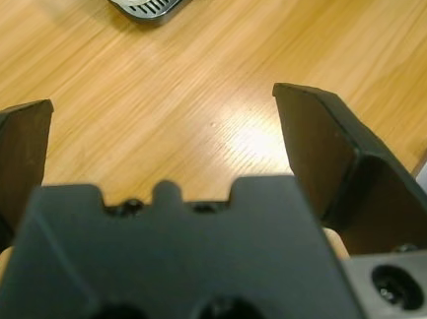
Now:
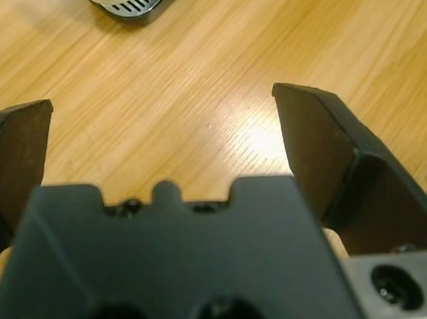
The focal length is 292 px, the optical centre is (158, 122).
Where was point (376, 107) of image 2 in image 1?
[366, 115]
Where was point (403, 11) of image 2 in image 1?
[396, 29]
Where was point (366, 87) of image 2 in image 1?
[357, 97]
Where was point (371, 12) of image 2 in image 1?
[367, 28]
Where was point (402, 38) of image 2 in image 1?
[393, 55]
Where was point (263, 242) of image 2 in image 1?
on the gripper
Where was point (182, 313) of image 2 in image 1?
on the gripper
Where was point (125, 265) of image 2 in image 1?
on the gripper
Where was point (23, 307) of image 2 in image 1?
on the gripper
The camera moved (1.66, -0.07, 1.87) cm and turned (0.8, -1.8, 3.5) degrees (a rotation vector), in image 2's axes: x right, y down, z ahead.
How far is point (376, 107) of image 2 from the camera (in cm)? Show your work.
Match in image 1: (366, 115)
Lens distortion: small
Without the rotation = (366, 115) rotated by (-0.8, 1.8, -3.5) degrees = (379, 106)
Parallax in x = 379 − 376 = 3 px, too small to triangulate
Estimated depth ≈ 27.4 cm
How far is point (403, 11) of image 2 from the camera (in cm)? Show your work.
Match in image 1: (396, 29)
Lens distortion: small
Without the rotation = (396, 29) rotated by (-0.8, 1.8, -3.5) degrees = (404, 16)
Parallax in y = 16 − 11 = 5 px, too small to triangulate
Estimated depth ≈ 30.1 cm
